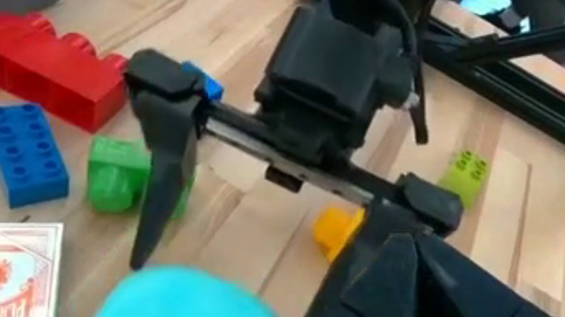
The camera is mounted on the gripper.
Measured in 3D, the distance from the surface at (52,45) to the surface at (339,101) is 25 cm.
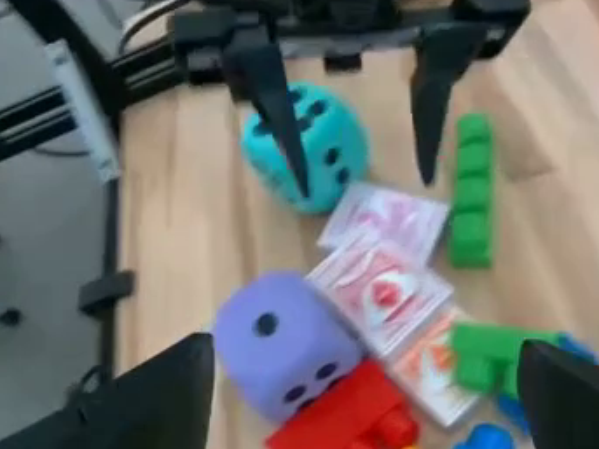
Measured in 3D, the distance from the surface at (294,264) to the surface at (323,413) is 15 cm.
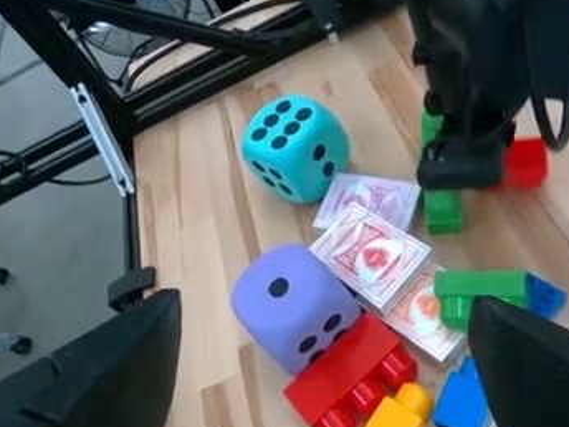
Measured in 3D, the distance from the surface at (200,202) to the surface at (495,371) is 55 cm.
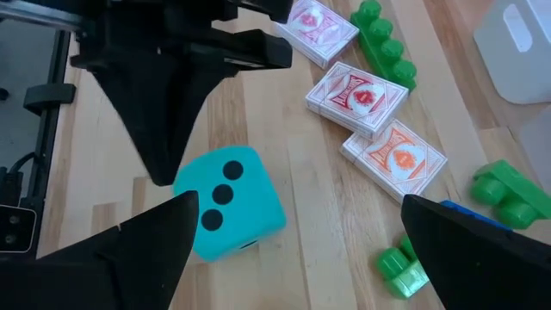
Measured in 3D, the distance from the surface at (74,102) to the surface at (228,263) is 28 cm.
